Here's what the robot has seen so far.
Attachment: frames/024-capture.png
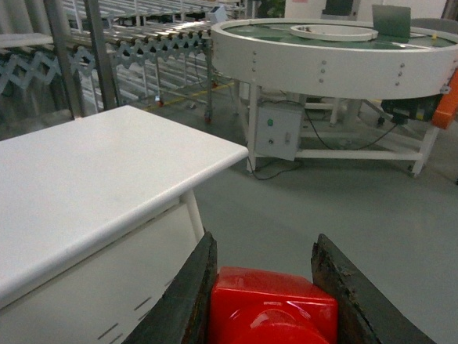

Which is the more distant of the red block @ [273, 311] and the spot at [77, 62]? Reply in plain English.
The farther one is the spot at [77, 62].
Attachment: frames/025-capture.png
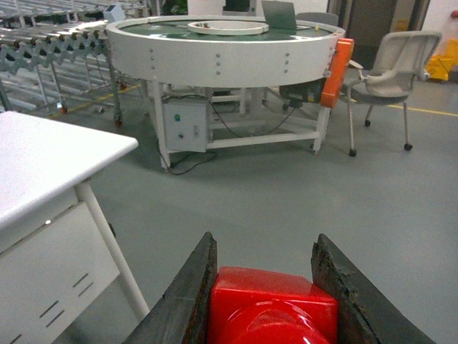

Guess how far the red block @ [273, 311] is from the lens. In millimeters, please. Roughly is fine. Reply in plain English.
Approximately 73 millimetres.
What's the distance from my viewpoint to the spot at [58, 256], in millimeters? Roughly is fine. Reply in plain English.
770 millimetres from the camera.
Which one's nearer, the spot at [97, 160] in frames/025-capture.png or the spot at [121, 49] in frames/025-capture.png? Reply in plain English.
The spot at [97, 160] in frames/025-capture.png, by the look of it.
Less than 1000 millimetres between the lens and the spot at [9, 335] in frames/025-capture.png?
Yes
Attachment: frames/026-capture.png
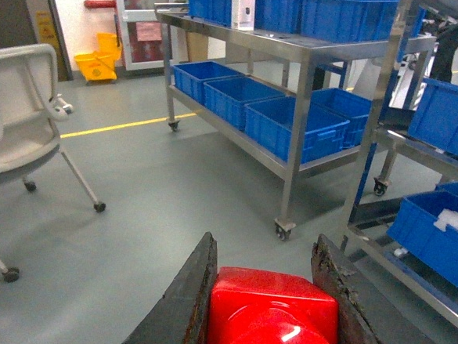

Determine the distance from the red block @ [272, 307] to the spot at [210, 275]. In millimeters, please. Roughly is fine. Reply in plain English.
I get 17 millimetres.
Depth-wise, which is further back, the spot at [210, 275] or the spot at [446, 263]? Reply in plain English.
The spot at [446, 263] is farther.
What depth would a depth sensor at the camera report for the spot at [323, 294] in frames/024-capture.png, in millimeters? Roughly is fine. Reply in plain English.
It's about 82 millimetres away.
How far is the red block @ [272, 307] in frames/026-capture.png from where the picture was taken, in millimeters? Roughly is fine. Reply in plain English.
76 millimetres or so.
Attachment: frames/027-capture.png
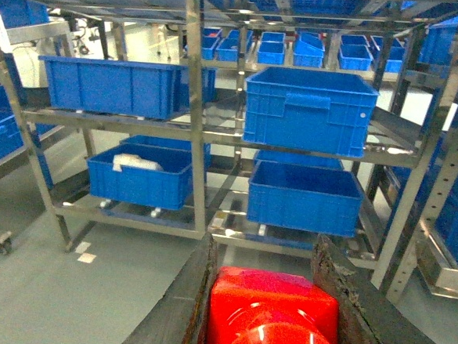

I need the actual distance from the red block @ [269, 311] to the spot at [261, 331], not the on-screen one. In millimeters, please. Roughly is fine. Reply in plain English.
About 7 millimetres apart.
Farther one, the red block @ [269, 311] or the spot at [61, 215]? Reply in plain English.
The spot at [61, 215].
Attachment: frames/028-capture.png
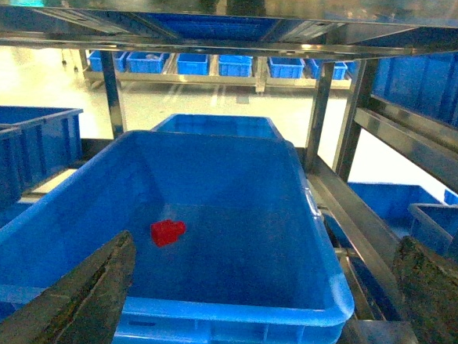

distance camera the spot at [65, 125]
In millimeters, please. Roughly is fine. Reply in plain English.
The depth is 980 millimetres.
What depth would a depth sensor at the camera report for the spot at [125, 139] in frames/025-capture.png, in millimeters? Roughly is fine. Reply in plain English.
Estimated at 770 millimetres.
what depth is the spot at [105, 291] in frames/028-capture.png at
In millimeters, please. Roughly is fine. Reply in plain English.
Roughly 84 millimetres from the viewpoint.
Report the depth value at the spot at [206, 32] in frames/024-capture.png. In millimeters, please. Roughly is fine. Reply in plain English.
It's 2548 millimetres away.
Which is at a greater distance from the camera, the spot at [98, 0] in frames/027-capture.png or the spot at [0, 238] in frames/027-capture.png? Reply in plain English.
It would be the spot at [0, 238] in frames/027-capture.png.
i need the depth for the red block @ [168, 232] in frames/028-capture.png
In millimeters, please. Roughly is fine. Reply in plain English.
Close to 562 millimetres.
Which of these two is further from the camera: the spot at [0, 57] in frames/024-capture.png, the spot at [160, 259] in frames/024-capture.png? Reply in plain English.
Probably the spot at [0, 57] in frames/024-capture.png.
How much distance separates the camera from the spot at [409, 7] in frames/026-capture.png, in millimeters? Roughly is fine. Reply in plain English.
Roughly 852 millimetres from the viewpoint.
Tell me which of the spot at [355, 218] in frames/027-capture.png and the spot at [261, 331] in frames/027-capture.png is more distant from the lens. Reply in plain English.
The spot at [355, 218] in frames/027-capture.png, it's more distant.
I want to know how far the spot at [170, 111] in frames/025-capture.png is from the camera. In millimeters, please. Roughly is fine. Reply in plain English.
Approximately 1903 millimetres.
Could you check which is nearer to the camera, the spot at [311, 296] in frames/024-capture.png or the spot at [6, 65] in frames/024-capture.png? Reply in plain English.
The nearer one is the spot at [311, 296] in frames/024-capture.png.
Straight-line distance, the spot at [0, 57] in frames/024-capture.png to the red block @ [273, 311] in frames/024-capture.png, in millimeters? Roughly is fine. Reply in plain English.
Just about 1974 millimetres.
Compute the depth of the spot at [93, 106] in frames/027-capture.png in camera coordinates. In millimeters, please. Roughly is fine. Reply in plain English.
That's 1091 millimetres.
